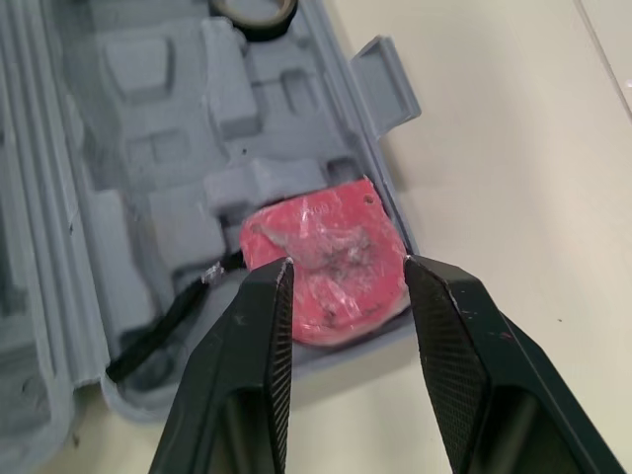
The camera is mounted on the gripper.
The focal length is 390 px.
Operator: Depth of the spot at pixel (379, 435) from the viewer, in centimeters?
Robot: 14.4 centimeters
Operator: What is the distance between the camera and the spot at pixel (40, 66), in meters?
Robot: 0.154 meters
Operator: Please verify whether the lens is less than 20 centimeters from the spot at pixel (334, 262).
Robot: yes
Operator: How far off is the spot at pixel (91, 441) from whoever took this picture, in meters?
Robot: 0.130 meters
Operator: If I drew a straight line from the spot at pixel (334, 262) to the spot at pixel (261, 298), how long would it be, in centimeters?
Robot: 7.0 centimeters
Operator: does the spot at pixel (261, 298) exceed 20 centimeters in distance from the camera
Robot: no
